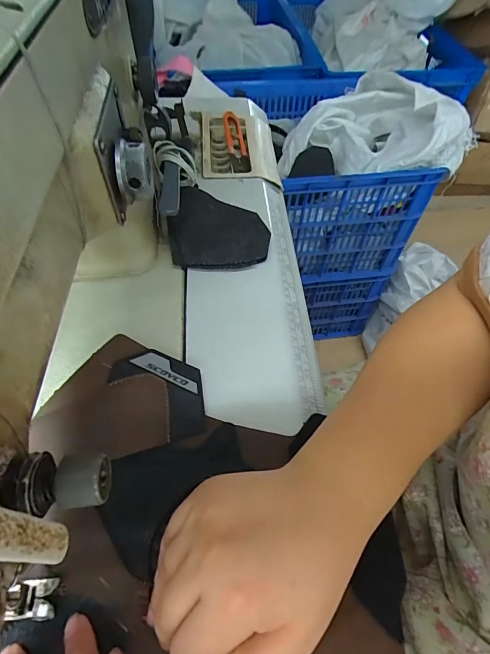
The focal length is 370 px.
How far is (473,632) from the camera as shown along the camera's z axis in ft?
1.046

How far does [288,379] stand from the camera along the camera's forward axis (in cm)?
32.1

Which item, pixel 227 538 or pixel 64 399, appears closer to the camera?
pixel 227 538

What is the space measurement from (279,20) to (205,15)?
0.309 metres

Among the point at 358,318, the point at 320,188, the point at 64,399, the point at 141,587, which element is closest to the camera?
the point at 141,587

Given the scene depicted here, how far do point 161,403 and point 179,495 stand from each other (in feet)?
0.220

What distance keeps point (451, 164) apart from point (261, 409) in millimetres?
693

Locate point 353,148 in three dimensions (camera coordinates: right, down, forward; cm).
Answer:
(21.4, -35.3, 74.0)

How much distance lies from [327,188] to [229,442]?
0.587 m

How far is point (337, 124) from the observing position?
0.760m

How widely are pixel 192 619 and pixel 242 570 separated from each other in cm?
3.2

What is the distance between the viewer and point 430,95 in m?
0.726

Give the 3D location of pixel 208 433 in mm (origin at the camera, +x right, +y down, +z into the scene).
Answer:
(-28, 81, 285)

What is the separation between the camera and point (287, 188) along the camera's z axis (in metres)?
0.700

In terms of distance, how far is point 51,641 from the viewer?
0.211 meters

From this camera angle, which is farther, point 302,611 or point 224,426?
point 224,426

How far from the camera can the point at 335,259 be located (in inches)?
35.07

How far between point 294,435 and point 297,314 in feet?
0.415

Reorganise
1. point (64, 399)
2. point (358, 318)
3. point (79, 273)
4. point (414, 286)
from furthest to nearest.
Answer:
1. point (358, 318)
2. point (414, 286)
3. point (79, 273)
4. point (64, 399)

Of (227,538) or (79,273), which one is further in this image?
(79,273)

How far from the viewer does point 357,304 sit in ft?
3.433

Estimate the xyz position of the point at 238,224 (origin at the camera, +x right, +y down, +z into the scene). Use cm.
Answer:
(-0.7, -10.9, 39.7)

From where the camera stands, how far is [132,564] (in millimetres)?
235
